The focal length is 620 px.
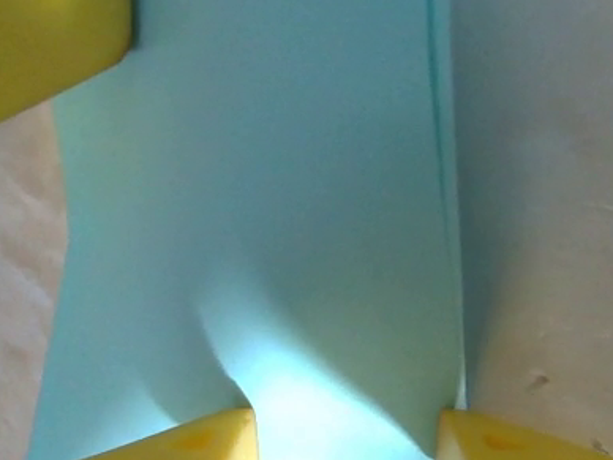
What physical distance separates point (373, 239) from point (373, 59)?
1.04 inches

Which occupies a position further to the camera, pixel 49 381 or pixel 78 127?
pixel 49 381

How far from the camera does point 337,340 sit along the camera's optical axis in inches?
4.02

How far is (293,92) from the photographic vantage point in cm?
9.4

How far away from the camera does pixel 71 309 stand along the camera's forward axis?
14.4cm

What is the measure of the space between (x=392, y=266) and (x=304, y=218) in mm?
17

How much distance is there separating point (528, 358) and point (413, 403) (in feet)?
0.07

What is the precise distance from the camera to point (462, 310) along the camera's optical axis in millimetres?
88

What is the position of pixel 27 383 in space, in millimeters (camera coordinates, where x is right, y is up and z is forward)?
(-71, -39, 165)

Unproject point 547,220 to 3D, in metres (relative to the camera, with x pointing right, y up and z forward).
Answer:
(0.031, 0.001, 0.077)

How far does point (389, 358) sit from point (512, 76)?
46mm

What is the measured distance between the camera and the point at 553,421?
0.276 ft

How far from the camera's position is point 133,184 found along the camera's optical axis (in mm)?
120

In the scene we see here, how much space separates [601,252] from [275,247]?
0.05 metres

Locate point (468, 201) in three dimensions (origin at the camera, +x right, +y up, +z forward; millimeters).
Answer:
(22, 4, 83)

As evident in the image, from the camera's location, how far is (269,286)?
10.8 centimetres

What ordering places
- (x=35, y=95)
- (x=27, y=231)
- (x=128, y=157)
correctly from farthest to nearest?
1. (x=27, y=231)
2. (x=128, y=157)
3. (x=35, y=95)

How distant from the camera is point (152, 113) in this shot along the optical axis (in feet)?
0.37

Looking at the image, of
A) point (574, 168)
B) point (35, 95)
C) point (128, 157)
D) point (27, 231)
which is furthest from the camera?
point (27, 231)

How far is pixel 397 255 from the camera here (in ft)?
0.30

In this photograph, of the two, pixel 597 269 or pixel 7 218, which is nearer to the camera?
pixel 597 269

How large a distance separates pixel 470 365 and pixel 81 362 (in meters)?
0.10

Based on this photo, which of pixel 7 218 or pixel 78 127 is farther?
pixel 7 218
